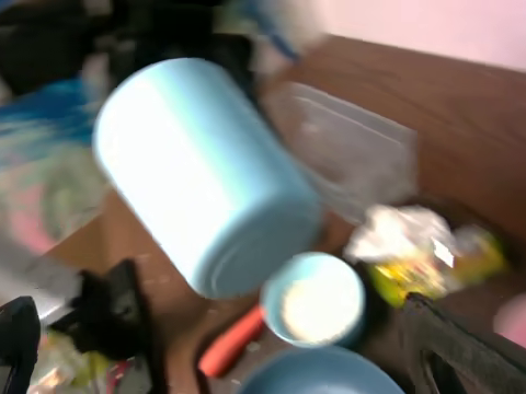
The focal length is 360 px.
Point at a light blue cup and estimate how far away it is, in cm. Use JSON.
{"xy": [313, 264], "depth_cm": 46.4}
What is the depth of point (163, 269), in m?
0.669
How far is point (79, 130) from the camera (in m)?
0.930
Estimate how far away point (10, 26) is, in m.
0.230
